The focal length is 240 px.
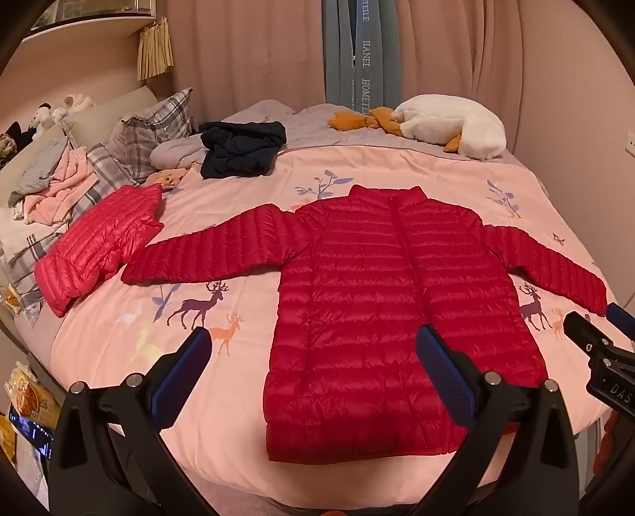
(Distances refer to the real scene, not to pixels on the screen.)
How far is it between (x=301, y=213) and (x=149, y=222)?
407mm

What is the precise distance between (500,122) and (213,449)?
1.272 meters

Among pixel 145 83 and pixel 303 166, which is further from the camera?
pixel 145 83

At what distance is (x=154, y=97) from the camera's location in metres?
1.106

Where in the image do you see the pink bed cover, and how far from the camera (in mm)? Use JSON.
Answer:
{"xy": [215, 195], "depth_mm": 675}

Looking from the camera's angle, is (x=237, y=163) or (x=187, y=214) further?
(x=237, y=163)

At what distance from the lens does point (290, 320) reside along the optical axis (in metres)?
0.335

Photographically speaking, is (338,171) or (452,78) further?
(452,78)

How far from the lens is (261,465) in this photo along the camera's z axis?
0.198 m

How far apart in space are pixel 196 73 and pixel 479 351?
1846mm

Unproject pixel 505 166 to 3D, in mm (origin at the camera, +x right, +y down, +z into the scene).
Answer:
(722, -349, 663)

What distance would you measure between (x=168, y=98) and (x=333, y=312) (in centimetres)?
139.9

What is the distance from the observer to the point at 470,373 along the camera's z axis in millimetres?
65

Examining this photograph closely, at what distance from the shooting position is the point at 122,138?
25.57 inches

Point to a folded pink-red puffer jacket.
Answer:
(99,242)

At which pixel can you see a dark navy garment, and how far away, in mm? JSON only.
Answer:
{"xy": [241, 149], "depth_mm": 714}

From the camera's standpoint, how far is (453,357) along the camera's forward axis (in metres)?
0.075

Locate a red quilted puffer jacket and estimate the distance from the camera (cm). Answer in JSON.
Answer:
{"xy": [376, 302], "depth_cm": 34.1}

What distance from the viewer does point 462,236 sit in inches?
17.19

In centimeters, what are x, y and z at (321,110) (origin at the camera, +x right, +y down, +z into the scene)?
(4.0, -81.7, 117.5)

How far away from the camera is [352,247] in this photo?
438mm

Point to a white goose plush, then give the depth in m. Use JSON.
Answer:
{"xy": [448, 122], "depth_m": 0.705}
